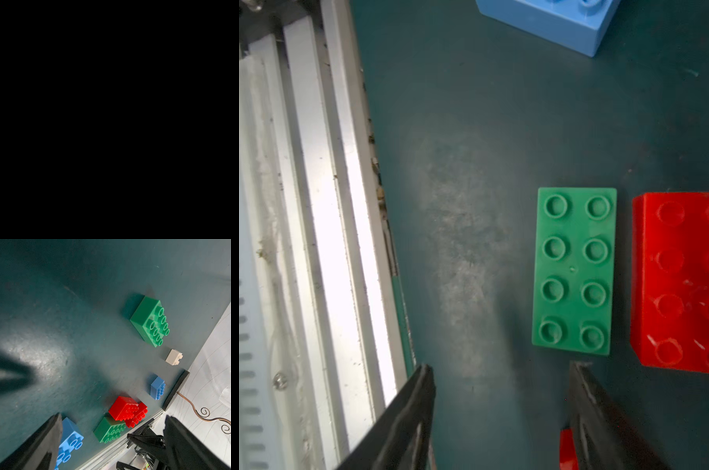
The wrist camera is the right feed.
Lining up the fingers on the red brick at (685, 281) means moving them 66 millimetres right and 30 millimetres up.
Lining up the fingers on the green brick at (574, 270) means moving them 30 millimetres right and 26 millimetres up.
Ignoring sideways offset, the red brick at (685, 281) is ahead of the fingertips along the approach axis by 17 millimetres.
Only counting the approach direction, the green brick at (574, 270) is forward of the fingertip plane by 30 millimetres.
